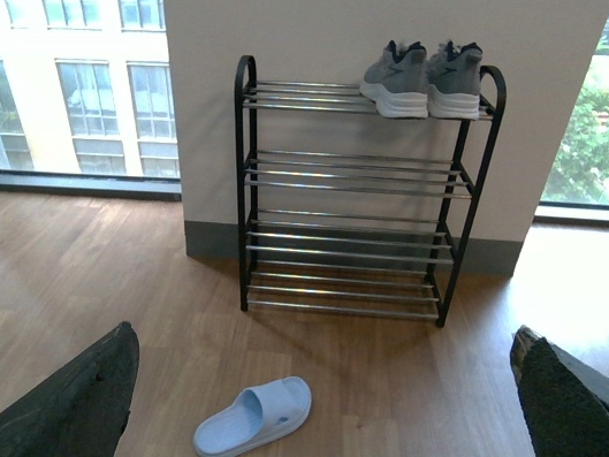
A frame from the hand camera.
Measured end to end, the sandal near (x=254, y=417) is approximately 222 millimeters.
The physical width of the sandal near (x=254, y=417) comes out to 95 millimeters.
The distance from the camera to the sneakers near (x=425, y=78) is 729 millimeters.
